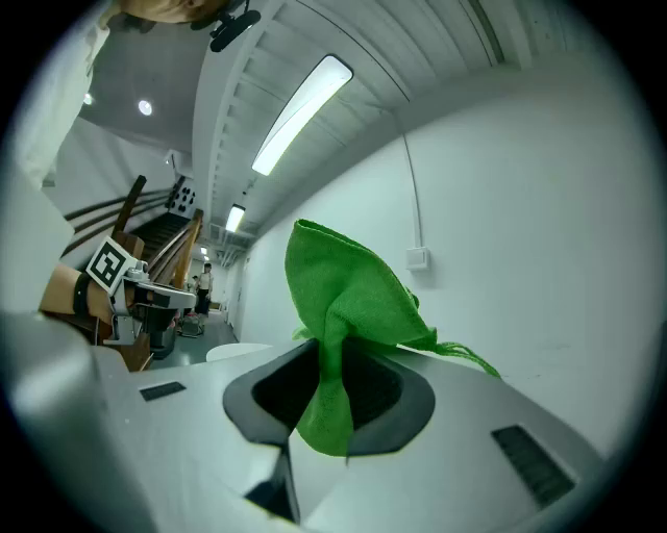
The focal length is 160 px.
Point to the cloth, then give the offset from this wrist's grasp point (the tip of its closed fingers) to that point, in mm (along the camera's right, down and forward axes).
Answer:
(349, 297), offset (17, -32, -8)

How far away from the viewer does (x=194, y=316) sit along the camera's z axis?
264.2cm

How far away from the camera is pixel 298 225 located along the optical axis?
10.1 cm

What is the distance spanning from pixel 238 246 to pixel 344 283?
4.387m

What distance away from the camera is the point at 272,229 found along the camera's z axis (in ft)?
7.901

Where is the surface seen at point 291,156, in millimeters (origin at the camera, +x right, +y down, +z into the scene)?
(-471, -1212, 1533)

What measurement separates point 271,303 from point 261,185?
1653 mm

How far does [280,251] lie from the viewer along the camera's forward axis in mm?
1874

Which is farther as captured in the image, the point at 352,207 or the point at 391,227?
the point at 352,207

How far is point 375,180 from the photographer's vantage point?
2.942 ft

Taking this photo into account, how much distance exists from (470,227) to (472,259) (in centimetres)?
12.5

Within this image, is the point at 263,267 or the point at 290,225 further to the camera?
the point at 263,267

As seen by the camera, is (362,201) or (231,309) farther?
(231,309)

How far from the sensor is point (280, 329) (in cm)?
143.3

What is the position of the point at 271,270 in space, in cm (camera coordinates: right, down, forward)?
(-82.0, 7.5, 200.4)

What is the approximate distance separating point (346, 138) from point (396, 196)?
1014mm

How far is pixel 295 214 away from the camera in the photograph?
5.851 feet

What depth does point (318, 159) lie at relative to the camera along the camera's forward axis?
156.0 centimetres
